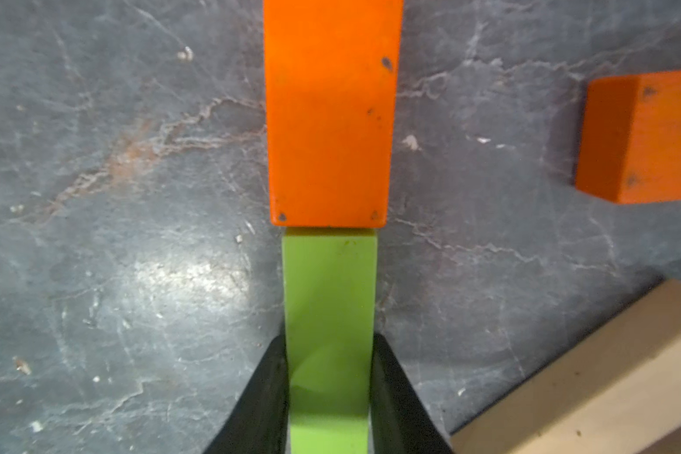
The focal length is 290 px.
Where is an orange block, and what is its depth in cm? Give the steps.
Position in the image: (670, 126)
Opposite edges: (660, 73), (672, 200)
Size in pixels = sqrt((672 - 660)**2 + (200 - 73)**2) = 128 px
Real size ~ 3.0 cm
Depth = focal length * real size / size in pixels = 290 * 3.0 / 128 = 6.8 cm
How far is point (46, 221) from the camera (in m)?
0.087
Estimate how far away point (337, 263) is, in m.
0.076
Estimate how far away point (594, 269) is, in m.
0.093
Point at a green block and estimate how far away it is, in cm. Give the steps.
Position in the image: (329, 259)
Opposite edges: (286, 344), (372, 344)
Size in pixels = 372 - 286 = 86 px
Real size ~ 2.4 cm
Depth = focal length * real size / size in pixels = 290 * 2.4 / 86 = 8.1 cm
